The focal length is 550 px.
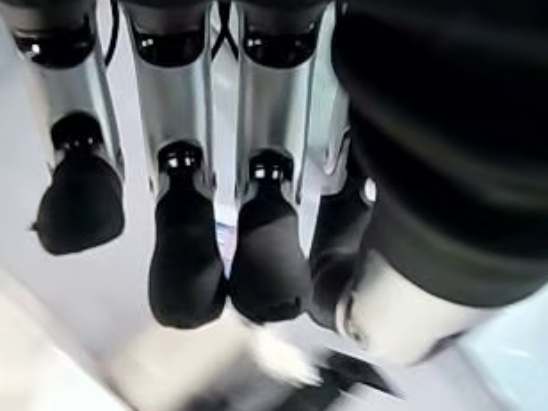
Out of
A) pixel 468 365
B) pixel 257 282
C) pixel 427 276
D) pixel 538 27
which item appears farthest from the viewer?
pixel 468 365

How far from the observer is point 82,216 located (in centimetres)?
12.0

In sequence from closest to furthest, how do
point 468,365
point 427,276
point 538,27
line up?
point 538,27
point 427,276
point 468,365

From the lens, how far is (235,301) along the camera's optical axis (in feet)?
0.390

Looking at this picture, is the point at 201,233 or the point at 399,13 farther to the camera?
the point at 201,233

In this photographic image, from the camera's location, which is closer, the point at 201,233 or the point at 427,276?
the point at 427,276

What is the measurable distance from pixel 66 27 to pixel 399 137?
7.9 cm

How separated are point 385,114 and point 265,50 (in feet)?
0.182

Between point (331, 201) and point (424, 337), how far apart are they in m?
0.042

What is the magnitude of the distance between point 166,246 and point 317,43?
54 millimetres

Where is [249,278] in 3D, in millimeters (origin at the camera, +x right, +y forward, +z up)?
(-5, 116, -15)

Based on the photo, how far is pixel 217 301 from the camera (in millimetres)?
119

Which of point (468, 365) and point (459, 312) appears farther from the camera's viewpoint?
point (468, 365)

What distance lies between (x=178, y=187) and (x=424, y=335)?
0.225ft

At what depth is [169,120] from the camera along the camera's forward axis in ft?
0.429

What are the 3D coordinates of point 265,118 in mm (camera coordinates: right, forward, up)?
(-2, 125, 19)

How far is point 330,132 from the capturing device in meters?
0.118

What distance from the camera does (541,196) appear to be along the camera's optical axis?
6.1cm

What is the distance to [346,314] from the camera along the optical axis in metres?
0.105

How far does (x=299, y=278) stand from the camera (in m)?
0.114

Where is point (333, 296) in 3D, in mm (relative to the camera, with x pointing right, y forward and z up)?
(12, 111, -18)

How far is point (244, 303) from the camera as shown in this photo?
0.382 feet
